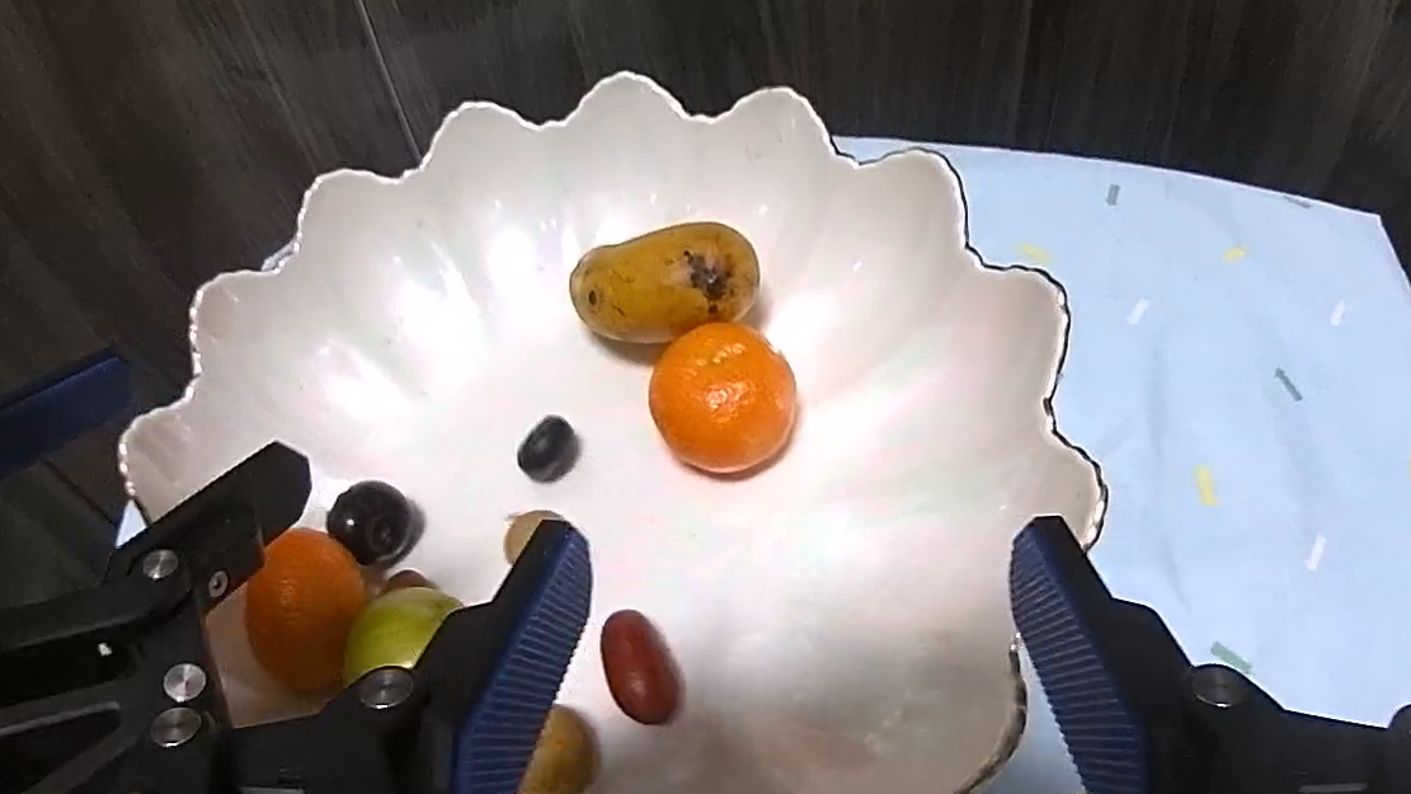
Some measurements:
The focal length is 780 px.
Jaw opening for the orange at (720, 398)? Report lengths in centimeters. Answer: 4.3 cm
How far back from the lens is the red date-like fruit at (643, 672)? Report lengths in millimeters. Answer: 188 mm
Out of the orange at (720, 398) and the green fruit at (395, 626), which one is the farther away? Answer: the orange
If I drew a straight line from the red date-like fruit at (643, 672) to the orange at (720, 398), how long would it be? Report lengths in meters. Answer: 0.081 m
